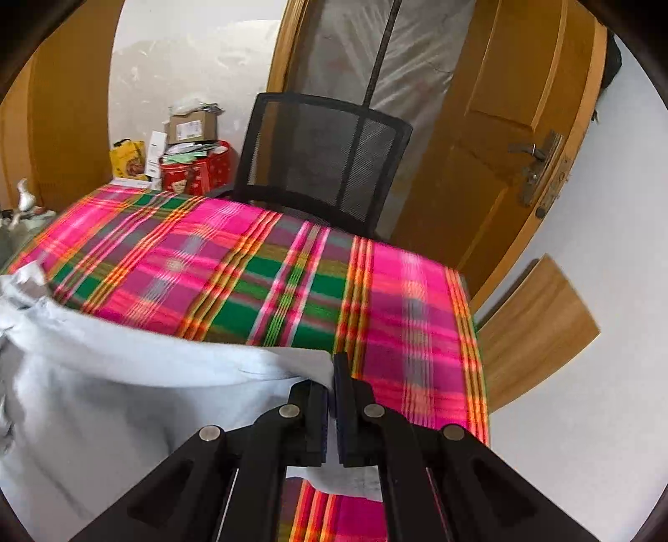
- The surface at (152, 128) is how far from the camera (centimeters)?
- The z-distance from the camera to the surface at (152, 128) is 83.2 centimeters.
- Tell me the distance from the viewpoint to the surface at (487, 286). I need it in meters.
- The camera is separated from the surface at (487, 286) by 0.523 meters.
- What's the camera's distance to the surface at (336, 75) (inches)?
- The camera is separated from the surface at (336, 75) by 36.9 inches.
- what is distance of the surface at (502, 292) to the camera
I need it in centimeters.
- The camera is separated from the surface at (502, 292) by 76.9 centimeters.
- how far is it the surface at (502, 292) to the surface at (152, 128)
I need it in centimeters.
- The Euclidean distance from the surface at (502, 292) to the surface at (152, 128) measures 169.3 centimeters.
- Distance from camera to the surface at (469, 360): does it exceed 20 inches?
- no
